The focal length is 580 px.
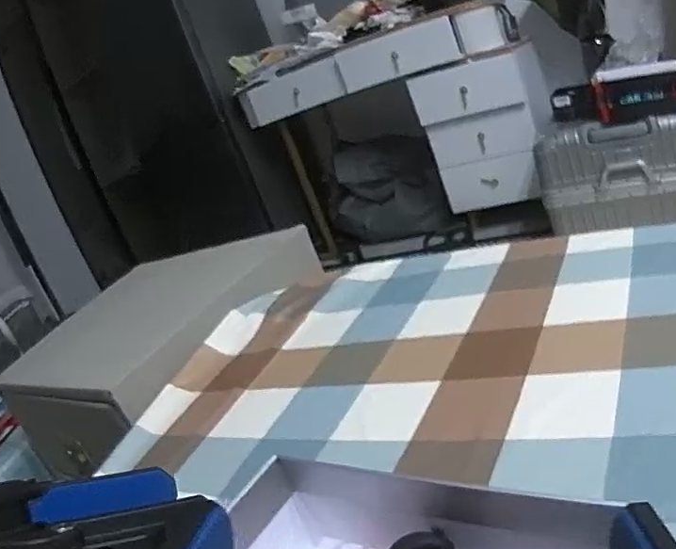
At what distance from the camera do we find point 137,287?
2.830 ft

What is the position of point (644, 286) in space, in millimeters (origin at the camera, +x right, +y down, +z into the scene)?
(235, 5, 405)

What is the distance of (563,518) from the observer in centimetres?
18.8

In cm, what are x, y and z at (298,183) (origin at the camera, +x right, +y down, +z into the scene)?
(-15.7, -35.9, 227.0)

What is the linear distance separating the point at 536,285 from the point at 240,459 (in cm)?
28.2

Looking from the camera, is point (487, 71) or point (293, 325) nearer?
point (293, 325)

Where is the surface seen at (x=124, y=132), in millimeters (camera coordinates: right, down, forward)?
(-908, -613, 2296)

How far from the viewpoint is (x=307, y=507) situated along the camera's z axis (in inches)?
11.35

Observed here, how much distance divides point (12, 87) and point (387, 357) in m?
2.930

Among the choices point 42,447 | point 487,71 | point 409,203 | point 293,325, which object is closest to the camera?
point 293,325

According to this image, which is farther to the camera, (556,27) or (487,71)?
(556,27)

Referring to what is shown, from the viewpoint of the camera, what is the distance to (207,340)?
0.618 m

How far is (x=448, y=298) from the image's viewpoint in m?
0.517

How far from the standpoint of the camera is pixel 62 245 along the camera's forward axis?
2945mm

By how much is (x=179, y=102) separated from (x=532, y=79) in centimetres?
125.5

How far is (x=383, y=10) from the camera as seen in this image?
5.823ft

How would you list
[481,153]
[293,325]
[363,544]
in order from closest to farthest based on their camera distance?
[363,544] < [293,325] < [481,153]

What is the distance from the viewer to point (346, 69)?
175.7cm

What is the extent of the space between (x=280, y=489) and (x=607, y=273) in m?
0.325

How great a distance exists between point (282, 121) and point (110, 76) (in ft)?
2.620

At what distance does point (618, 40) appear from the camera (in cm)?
173.9

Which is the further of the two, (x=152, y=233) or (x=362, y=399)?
(x=152, y=233)

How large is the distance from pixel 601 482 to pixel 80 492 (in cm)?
24.1
